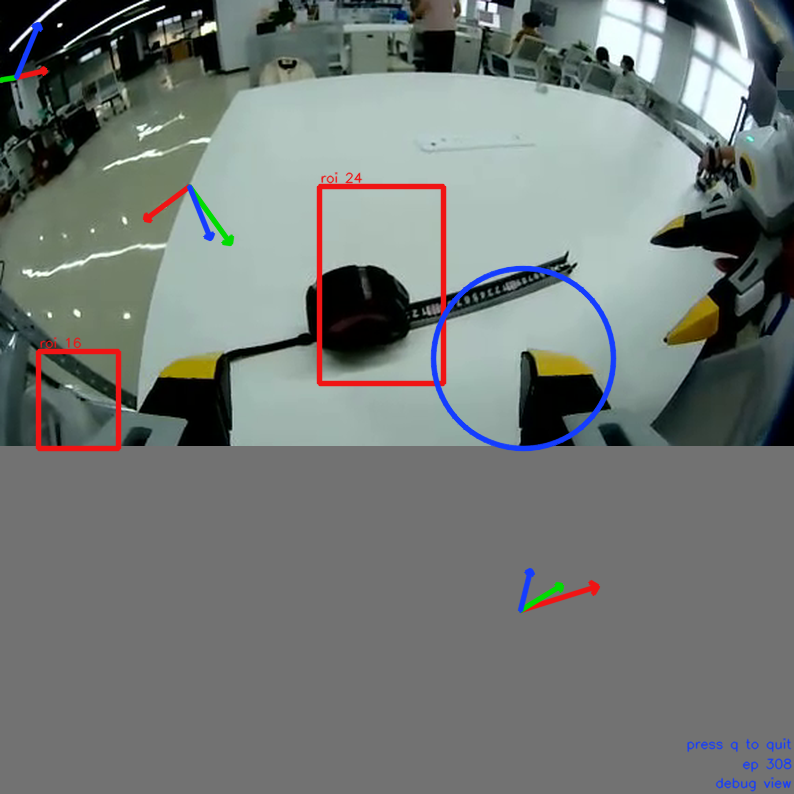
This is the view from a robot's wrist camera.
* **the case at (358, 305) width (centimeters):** 9
